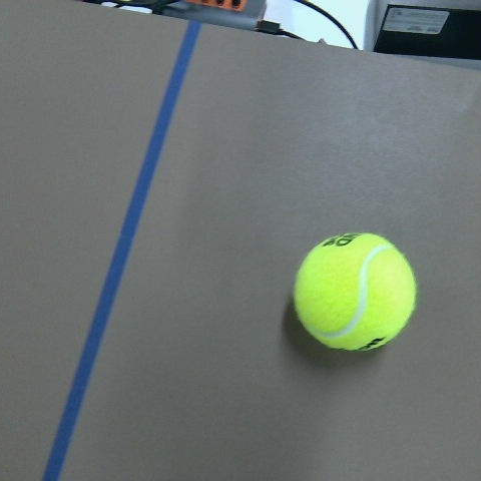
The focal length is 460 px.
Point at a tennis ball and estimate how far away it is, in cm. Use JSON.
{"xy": [355, 290], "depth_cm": 22.9}
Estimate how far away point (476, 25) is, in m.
0.369
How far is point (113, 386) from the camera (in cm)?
25.7
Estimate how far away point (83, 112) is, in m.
0.307
